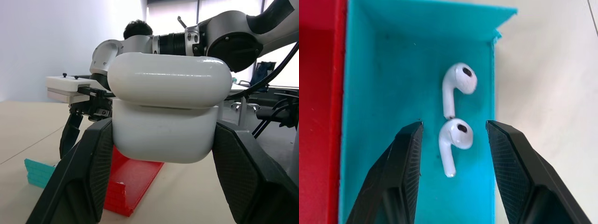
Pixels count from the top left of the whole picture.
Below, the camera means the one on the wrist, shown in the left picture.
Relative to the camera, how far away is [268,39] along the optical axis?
0.249m

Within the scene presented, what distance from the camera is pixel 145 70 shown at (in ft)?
0.245

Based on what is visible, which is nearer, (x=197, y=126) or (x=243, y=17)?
(x=197, y=126)

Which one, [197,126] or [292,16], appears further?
[292,16]

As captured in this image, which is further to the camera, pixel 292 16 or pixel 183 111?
pixel 292 16

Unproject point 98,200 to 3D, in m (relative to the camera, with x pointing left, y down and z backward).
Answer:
(0.019, 0.033, -0.068)

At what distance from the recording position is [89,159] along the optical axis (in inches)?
2.47

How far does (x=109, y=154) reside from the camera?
8.4cm

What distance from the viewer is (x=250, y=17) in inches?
10.01

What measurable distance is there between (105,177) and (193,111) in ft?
0.154

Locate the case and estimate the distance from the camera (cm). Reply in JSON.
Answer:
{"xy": [166, 107], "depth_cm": 8.4}

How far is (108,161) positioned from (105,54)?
0.237 metres

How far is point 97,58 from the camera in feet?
0.926

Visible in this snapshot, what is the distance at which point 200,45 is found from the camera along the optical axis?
269 millimetres

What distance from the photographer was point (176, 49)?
0.906 feet

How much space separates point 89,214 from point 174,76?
0.061 metres

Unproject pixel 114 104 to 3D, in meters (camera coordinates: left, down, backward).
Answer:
(0.017, -0.004, -0.090)
